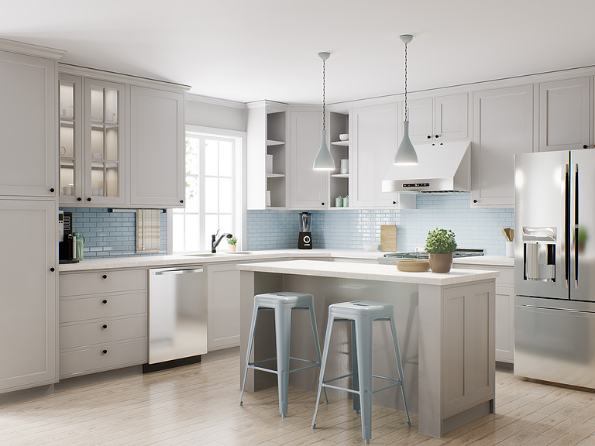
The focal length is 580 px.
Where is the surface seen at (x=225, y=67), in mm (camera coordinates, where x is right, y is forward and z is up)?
(-584, 4670, 1253)

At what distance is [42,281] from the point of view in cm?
411

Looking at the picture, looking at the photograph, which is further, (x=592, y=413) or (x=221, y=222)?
(x=221, y=222)

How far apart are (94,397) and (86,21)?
2535mm

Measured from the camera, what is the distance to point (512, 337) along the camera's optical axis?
4.67m

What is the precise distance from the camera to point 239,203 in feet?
20.3

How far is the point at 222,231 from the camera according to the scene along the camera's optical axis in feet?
20.3

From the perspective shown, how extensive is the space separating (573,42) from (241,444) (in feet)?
11.1

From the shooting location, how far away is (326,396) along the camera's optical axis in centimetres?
395

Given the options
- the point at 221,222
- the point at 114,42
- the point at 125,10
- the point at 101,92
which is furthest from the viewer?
the point at 221,222

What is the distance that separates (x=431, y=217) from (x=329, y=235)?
133 centimetres

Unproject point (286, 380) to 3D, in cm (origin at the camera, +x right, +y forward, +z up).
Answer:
(-7, 365, -100)

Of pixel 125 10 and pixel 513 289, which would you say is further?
pixel 513 289

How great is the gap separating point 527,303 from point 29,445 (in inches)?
139

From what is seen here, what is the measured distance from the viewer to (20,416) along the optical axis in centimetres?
373

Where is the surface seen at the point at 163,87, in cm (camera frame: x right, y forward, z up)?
(-118, 512, 119)

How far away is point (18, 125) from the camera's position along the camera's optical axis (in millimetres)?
3997

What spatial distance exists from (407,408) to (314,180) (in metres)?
3.16

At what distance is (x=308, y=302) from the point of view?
12.6 feet

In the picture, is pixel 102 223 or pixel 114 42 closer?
pixel 114 42

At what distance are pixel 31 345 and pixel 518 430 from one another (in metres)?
3.24

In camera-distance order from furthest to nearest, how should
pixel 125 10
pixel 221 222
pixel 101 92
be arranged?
pixel 221 222
pixel 101 92
pixel 125 10

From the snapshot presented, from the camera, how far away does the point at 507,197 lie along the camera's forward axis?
4.97m
